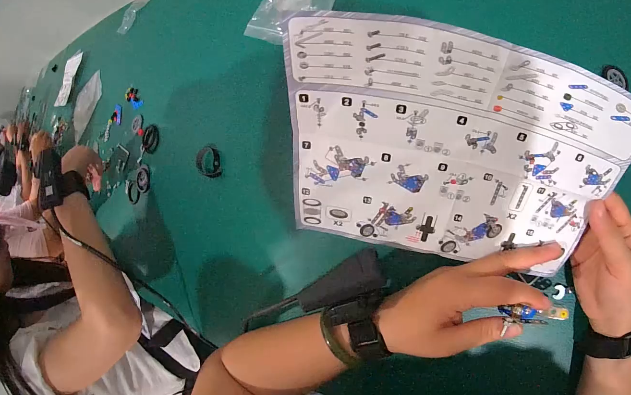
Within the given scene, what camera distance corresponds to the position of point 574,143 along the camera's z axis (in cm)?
12.6

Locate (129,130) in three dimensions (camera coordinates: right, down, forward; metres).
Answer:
(-0.341, -0.116, 0.446)

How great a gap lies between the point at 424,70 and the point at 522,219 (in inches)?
5.20

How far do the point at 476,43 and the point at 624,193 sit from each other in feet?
0.821

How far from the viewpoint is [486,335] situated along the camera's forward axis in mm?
167

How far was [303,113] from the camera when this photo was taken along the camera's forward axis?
0.180 meters

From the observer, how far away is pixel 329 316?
8.68 inches

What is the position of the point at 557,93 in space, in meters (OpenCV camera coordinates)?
(0.127, -0.059, 0.112)

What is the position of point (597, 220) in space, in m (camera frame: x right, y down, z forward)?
(0.198, 0.016, 0.139)

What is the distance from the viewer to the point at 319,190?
0.217m

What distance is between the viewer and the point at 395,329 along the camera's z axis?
0.200 meters

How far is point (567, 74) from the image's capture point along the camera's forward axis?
102 millimetres

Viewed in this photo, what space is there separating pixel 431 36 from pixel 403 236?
0.147m

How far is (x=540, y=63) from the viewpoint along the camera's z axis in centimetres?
10.5

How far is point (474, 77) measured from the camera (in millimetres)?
128
